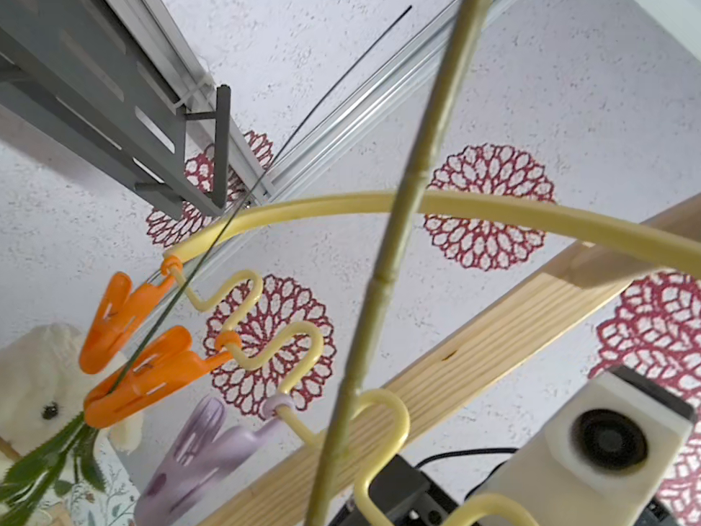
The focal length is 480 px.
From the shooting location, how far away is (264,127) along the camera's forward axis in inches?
24.65

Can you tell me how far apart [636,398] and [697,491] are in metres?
0.64

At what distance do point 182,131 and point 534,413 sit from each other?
567mm

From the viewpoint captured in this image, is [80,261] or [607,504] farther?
[80,261]

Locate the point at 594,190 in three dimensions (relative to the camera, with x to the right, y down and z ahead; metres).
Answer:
(0.316, -0.085, 0.741)

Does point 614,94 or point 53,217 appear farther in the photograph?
point 614,94

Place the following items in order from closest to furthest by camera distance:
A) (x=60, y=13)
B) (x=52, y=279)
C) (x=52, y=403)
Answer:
(x=60, y=13) < (x=52, y=403) < (x=52, y=279)

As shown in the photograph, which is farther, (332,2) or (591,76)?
(591,76)

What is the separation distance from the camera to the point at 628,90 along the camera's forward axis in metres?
0.76

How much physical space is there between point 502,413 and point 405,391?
352 millimetres

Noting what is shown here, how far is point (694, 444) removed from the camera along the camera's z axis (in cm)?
68.8

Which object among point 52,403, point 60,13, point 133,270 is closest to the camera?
point 60,13

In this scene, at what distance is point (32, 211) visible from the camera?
1.423 feet

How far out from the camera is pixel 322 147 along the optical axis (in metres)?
0.74

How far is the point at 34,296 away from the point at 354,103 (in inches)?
19.85

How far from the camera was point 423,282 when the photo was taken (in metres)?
0.73

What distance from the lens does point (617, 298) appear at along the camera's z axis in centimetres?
71.9

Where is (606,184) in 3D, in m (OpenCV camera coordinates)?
(0.330, -0.092, 0.742)

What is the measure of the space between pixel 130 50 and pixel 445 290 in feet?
1.69

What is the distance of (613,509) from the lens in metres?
0.18

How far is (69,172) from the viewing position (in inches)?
17.16

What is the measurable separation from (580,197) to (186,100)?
549mm

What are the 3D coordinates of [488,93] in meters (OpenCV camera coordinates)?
(0.185, -0.222, 0.772)
